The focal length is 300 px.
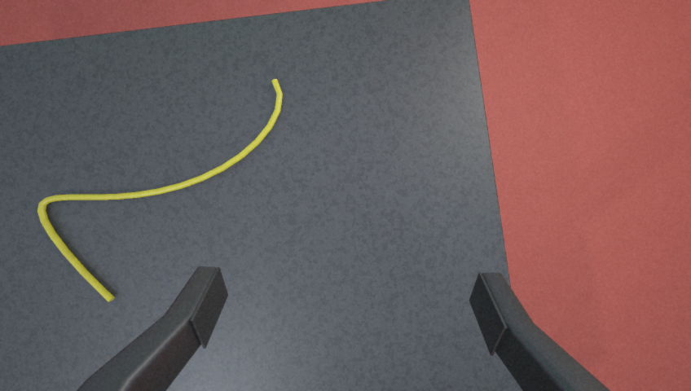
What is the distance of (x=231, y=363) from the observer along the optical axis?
0.32 meters

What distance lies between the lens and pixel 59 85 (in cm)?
33.3

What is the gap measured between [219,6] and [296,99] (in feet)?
2.86

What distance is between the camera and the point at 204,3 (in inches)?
37.73

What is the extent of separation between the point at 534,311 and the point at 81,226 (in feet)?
3.63

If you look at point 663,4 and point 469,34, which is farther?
point 663,4

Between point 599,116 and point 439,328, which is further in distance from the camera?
point 599,116

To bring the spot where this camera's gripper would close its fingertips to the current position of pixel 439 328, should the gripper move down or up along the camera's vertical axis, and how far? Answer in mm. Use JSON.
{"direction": "down", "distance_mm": 107}

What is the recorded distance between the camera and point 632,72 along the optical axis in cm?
95.6

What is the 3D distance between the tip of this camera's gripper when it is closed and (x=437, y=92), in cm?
27.7

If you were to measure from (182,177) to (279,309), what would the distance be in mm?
180

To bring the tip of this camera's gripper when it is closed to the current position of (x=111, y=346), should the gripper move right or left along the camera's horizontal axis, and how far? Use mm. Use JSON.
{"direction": "left", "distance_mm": 254}

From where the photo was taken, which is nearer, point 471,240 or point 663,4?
point 471,240

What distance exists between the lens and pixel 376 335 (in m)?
0.32

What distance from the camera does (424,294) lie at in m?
0.33

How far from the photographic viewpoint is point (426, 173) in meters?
0.33

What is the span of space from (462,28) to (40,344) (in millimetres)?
581

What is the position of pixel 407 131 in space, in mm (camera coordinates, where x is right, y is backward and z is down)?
(69, -333, -71)

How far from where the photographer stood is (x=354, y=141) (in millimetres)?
332

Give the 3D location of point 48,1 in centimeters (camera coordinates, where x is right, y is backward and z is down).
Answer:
(-95.4, -95.6, -62.4)

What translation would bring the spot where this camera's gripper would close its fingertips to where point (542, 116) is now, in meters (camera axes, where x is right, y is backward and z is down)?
(0.625, -0.820, -0.291)

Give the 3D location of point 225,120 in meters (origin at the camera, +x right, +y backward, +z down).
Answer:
(-0.134, -0.332, -0.084)

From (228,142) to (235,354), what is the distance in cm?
23.2

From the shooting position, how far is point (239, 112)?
333mm

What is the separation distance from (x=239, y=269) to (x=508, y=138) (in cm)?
92.2
